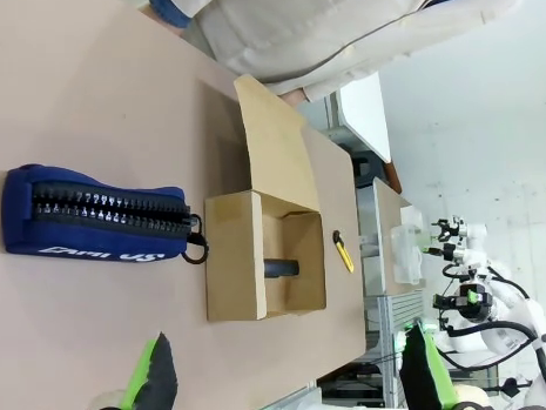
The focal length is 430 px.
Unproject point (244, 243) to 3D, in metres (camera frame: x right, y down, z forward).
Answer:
(-0.039, 0.054, 0.587)

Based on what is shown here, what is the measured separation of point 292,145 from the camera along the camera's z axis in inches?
30.04

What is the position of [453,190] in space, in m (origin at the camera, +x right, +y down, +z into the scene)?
(1.455, -0.118, 3.213)

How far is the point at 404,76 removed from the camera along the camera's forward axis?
2.698 meters

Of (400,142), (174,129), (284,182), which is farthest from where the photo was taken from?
(400,142)

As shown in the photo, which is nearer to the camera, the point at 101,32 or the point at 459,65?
the point at 101,32

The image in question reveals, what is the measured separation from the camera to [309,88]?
908 mm

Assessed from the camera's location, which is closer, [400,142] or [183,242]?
[183,242]

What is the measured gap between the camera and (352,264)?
113.6 cm

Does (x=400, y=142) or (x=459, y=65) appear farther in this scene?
(x=400, y=142)

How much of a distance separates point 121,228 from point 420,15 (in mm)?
642

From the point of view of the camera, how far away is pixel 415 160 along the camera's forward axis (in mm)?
3386

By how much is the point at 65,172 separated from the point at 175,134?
0.814 ft

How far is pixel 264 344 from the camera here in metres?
0.715

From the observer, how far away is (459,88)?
108.66 inches

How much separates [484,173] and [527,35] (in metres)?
1.264

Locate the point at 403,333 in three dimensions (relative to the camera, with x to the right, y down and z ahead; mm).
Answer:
(680, 661, 2071)

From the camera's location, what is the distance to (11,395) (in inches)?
12.61

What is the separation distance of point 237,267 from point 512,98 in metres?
2.993

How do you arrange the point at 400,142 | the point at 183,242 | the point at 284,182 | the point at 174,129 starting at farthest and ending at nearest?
the point at 400,142, the point at 284,182, the point at 174,129, the point at 183,242

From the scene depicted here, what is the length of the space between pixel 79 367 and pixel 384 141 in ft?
4.908

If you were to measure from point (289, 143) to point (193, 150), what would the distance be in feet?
0.636

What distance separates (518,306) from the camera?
938 millimetres
